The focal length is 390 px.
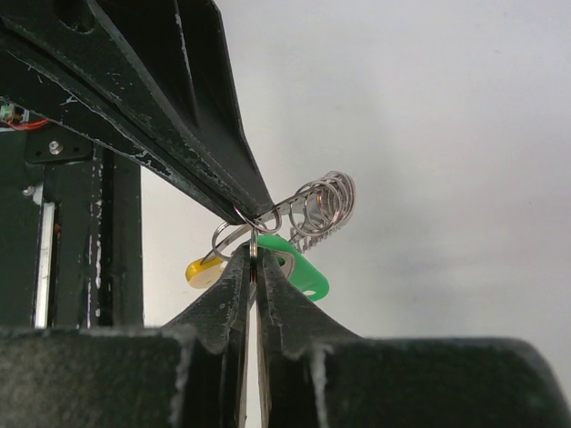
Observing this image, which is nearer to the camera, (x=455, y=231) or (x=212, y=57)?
(x=212, y=57)

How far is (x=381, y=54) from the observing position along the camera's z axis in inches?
19.57

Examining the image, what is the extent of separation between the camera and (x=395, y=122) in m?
0.459

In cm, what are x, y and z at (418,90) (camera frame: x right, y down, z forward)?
(15.9, -14.8, 47.9)

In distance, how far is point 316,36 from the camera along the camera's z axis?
0.500 metres

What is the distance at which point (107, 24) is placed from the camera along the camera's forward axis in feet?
0.300

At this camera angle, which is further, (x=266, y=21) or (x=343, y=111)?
(x=266, y=21)

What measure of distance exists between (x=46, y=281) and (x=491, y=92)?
1.757ft

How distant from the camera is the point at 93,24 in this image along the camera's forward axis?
90 mm

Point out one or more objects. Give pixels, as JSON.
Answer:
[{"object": "keyring", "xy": [325, 204]}, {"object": "green key", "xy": [304, 272]}, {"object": "yellow key", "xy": [203, 272]}]

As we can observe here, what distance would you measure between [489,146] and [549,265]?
14.1 cm

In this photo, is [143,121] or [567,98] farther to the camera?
[567,98]

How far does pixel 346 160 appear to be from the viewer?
43.6 cm

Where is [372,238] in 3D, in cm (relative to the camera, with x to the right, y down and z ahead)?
(8.7, 2.5, 40.4)

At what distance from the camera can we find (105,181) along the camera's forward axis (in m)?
0.404

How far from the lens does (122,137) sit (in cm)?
11.2

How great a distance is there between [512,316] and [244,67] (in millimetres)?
393

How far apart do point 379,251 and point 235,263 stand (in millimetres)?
300
